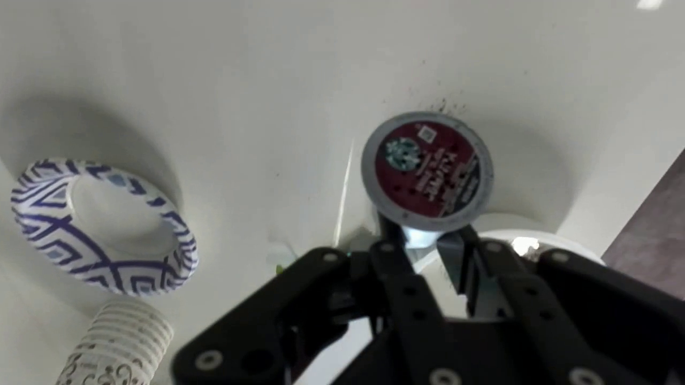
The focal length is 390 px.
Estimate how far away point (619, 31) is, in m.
0.223
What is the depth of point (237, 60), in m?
0.259
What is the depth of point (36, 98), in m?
0.297
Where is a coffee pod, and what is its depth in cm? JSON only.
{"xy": [428, 166], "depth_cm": 13.8}
